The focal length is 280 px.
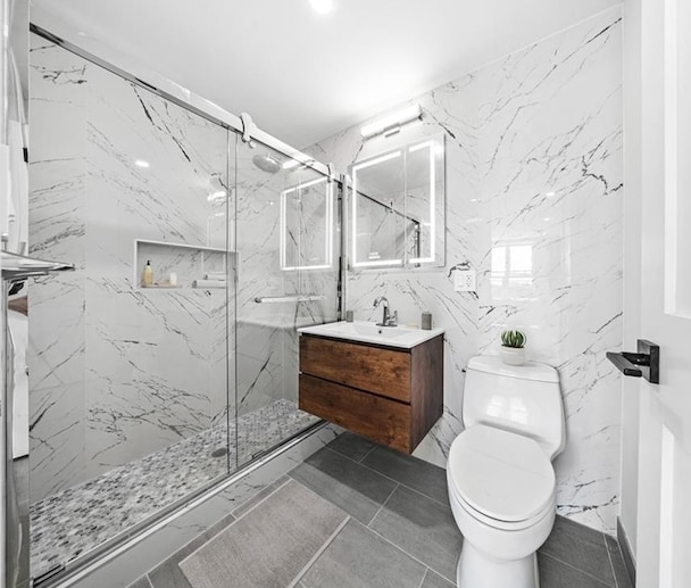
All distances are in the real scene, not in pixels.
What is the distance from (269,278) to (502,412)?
159 centimetres

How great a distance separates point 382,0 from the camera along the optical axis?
1224 millimetres

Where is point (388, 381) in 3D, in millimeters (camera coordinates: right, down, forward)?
(215, 430, 1367)

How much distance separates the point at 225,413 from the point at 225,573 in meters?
1.02

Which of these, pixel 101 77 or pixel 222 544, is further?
pixel 101 77

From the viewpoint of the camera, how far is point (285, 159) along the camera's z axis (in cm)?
192

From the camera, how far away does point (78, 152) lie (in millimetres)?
1531

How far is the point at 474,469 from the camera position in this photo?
103 centimetres

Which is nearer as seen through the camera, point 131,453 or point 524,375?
point 524,375

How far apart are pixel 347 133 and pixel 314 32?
31.7 inches

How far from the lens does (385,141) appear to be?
1956 millimetres

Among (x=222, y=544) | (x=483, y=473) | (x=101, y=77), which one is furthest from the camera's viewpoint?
(x=101, y=77)

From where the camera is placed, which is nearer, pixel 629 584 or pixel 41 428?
pixel 629 584

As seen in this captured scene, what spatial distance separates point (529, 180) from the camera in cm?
144

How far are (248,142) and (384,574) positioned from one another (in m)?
2.21

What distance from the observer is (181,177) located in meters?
1.96

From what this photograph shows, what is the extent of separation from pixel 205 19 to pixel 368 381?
77.9 inches

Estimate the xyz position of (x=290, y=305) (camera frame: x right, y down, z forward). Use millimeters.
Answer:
(-400, 79, 2037)

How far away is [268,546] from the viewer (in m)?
1.22

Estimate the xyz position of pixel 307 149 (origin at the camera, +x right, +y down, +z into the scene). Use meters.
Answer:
(-0.34, -1.30, 2.46)

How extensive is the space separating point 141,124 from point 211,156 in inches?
16.5

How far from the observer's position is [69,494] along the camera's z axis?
4.87 ft

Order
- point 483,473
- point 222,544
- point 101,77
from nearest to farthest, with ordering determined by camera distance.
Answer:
point 483,473 < point 222,544 < point 101,77
